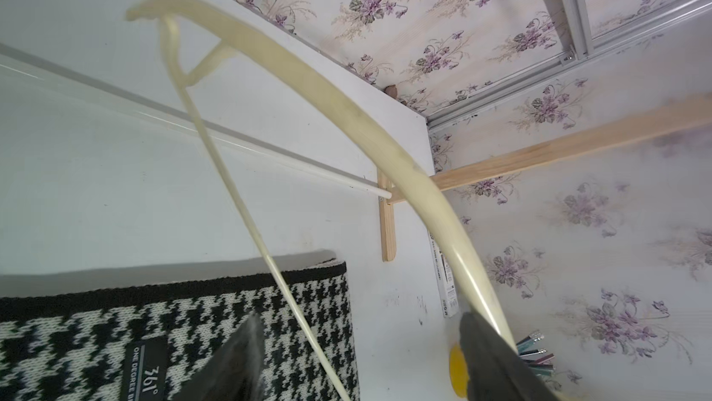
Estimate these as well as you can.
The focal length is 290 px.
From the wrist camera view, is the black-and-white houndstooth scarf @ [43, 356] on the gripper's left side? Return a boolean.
true
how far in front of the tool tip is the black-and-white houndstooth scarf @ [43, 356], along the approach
5.5 centimeters
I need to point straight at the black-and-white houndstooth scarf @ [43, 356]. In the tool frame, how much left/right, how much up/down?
21.7 centimeters left / 10.7 centimeters down
